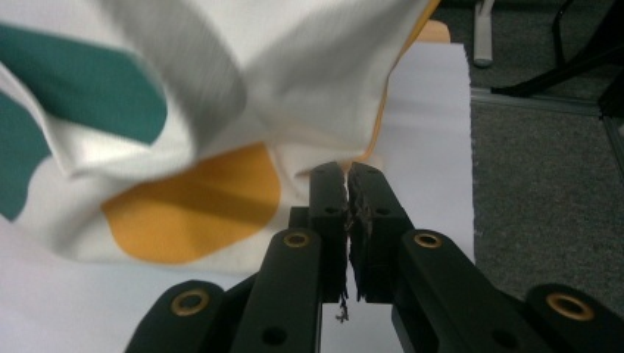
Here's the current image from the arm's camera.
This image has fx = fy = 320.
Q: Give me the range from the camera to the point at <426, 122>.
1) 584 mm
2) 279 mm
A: 2
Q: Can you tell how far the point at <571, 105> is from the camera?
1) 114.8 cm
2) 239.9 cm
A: 1
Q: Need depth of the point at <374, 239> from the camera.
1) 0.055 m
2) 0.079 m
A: 2
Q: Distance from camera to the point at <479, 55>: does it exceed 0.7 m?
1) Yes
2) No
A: 1
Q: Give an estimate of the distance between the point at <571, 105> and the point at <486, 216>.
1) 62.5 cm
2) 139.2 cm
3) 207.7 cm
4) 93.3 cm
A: 1
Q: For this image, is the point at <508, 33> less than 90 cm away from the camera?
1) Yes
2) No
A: 2
